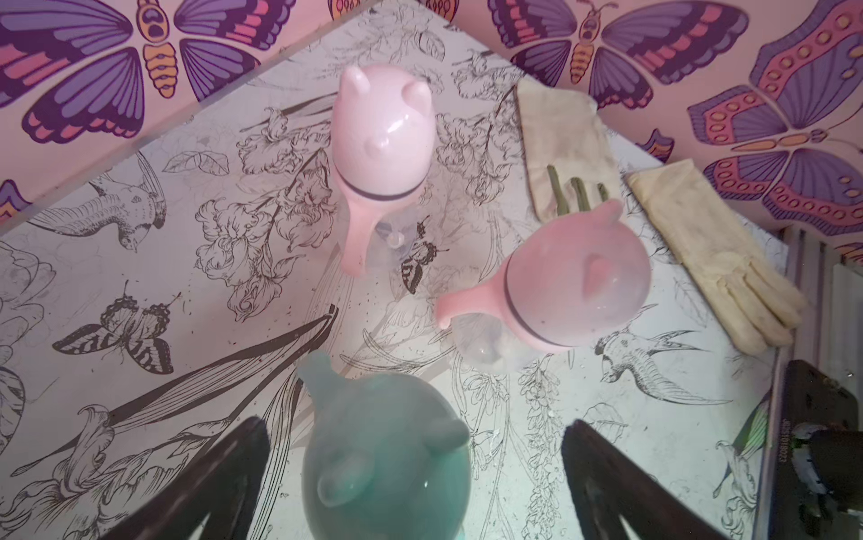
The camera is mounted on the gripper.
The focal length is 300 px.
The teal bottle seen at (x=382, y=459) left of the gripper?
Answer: yes
